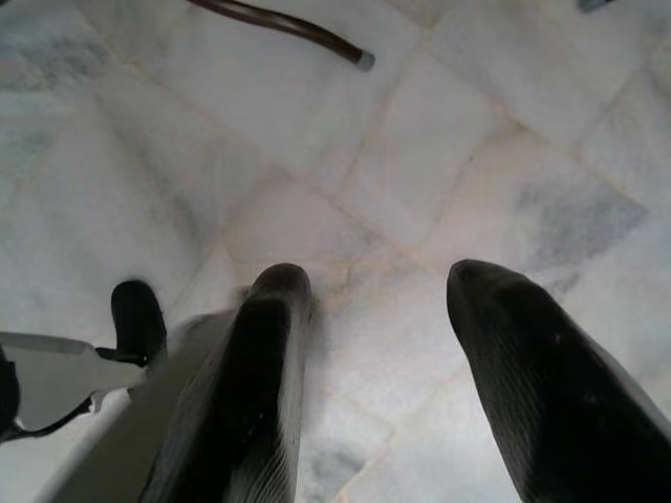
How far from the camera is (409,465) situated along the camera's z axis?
644 mm

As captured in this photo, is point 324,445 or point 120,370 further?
point 324,445

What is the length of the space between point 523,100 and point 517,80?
0.106 feet

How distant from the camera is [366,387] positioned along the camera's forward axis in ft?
2.122

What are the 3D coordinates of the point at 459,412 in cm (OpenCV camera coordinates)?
(18.7, 24.7, 64.1)

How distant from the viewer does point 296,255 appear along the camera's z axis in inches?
25.67

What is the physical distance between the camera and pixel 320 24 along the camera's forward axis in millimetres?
651

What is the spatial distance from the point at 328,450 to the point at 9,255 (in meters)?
0.589

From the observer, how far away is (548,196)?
0.643m

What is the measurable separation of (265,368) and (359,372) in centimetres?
61.2

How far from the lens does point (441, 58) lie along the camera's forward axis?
2.125ft

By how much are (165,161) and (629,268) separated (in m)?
0.732

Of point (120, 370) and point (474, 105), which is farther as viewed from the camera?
point (474, 105)

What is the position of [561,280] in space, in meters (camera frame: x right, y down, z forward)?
(0.342, 0.047, 0.641)

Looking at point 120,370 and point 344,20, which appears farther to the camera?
point 344,20

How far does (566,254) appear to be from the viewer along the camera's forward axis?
0.641 meters

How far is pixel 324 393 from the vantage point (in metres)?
0.649

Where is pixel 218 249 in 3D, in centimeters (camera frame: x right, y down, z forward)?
(-18.3, 0.1, 65.6)

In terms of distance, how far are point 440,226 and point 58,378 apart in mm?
516

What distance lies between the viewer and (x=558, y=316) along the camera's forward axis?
0.224 feet

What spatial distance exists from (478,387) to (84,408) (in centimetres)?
48.6
